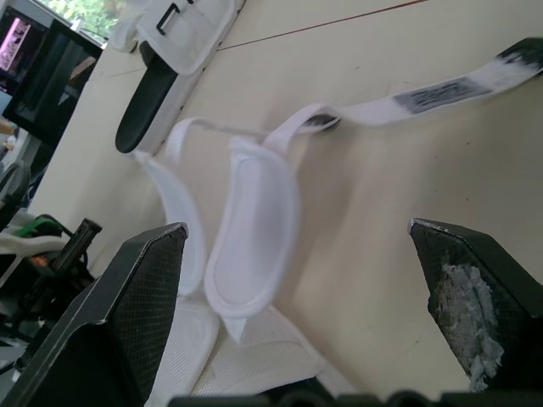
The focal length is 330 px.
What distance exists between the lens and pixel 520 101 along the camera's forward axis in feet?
0.488

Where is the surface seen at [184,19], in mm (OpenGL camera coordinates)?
(-89, 186, -334)

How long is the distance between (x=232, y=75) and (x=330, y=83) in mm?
130

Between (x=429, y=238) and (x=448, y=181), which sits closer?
(x=429, y=238)

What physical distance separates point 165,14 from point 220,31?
0.055 metres

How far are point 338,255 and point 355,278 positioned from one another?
1.7 cm

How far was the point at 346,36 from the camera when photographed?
0.240 m

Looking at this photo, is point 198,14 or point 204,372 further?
point 198,14

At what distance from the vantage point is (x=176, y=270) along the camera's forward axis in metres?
0.094

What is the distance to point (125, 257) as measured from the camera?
0.240 ft

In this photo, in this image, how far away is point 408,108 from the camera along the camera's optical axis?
0.560 ft

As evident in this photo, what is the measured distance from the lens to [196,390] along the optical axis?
0.678ft

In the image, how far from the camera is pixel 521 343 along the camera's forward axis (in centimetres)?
5.9

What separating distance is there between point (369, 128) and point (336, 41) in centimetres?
8.7

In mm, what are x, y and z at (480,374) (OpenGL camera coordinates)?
(43, -35, -68)

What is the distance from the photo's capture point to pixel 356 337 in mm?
164
